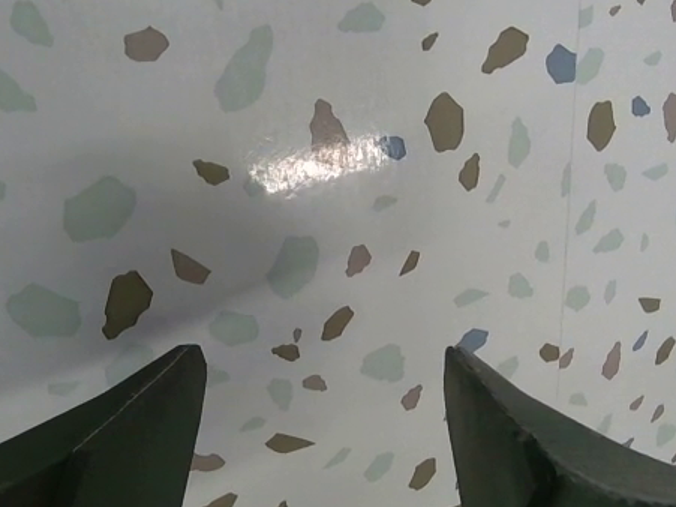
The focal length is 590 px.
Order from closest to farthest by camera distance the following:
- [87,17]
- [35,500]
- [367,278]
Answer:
[35,500] < [87,17] < [367,278]

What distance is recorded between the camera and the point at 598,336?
0.261 metres

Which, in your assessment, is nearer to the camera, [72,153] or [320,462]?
[72,153]

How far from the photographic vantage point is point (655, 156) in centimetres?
23.5

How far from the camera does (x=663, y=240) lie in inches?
10.12

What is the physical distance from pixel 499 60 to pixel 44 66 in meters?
0.131

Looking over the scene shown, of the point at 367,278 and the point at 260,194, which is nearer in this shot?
the point at 260,194

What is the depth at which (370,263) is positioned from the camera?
0.193m

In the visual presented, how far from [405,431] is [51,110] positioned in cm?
16.6

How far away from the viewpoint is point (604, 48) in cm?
20.3

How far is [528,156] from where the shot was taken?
206mm

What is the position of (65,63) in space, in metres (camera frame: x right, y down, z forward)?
(-0.063, -0.044, 0.136)

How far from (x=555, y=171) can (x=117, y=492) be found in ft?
0.594

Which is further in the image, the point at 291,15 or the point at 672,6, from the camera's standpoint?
the point at 672,6

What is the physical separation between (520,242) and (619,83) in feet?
0.225

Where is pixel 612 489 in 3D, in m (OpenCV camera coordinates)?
(0.029, 0.025, 0.060)

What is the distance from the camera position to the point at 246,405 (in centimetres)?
19.2

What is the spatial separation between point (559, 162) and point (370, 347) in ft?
0.318

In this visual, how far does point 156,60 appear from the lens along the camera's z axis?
0.473 ft

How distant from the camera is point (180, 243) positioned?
0.535 feet

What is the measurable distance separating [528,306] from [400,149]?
0.094 m

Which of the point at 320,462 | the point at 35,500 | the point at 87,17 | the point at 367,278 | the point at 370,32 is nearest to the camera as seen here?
the point at 35,500

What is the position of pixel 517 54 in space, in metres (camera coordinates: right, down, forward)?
(0.059, -0.065, 0.189)
